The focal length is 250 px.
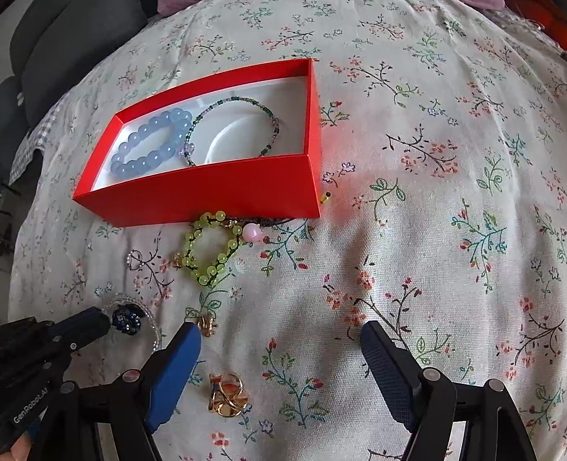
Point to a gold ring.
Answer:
(227,394)

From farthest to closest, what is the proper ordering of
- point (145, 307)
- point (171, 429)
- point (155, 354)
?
point (145, 307) > point (171, 429) > point (155, 354)

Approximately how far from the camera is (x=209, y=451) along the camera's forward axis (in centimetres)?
10.6

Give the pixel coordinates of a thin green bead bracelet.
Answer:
(239,104)

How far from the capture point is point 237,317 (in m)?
0.139

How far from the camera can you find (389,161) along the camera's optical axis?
0.500ft

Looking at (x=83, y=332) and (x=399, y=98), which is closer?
(x=83, y=332)

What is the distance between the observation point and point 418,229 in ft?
0.421

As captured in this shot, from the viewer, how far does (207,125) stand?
6.15 inches

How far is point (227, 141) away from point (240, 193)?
43mm

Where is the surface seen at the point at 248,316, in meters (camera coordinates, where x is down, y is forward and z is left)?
(0.049, 0.137, 0.020)

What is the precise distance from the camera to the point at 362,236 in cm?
13.5

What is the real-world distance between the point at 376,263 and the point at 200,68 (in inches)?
11.42

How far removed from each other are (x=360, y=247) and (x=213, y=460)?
0.163 meters

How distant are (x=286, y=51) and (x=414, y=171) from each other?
7.54 inches

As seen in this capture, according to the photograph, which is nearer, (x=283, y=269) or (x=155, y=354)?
(x=155, y=354)

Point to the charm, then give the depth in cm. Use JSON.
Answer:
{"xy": [127, 323], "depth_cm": 14.4}

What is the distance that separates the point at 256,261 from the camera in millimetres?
147

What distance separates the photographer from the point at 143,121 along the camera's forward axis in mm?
176

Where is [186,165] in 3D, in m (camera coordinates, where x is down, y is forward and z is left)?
(-0.043, 0.147, 0.061)
